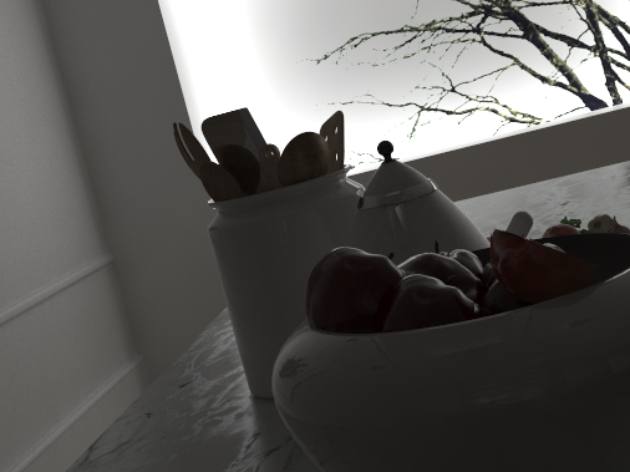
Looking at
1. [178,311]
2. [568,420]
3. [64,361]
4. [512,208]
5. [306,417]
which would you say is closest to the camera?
[568,420]

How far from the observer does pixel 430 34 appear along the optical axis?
14.6 feet

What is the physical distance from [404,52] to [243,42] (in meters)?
0.67

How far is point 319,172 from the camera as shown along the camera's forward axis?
1.11 m

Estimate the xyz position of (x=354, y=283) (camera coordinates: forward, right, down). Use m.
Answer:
(0.64, 0.02, 0.03)

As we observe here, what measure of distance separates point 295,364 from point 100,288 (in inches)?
142

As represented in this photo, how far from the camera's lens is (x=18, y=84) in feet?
12.6

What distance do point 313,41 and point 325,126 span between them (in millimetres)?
3369

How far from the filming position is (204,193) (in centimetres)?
426

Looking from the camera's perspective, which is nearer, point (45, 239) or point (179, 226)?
point (45, 239)

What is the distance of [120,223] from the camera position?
433cm

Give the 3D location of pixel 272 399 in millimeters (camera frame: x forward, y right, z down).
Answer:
(1140, -45, 167)

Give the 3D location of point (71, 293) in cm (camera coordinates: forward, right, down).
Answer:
(389, -86, 20)

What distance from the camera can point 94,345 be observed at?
3979mm

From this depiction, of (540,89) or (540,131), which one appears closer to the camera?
(540,131)

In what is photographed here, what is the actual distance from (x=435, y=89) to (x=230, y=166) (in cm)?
343

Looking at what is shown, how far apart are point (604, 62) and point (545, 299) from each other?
3969mm

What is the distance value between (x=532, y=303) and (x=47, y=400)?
3.10 m

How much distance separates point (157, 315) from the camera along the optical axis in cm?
437

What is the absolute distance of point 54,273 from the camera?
378 cm

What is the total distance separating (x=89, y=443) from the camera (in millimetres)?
3698

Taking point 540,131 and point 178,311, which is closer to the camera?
point 540,131

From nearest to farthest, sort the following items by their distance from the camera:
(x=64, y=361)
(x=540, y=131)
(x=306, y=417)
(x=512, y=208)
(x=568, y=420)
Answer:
(x=568, y=420)
(x=306, y=417)
(x=512, y=208)
(x=64, y=361)
(x=540, y=131)
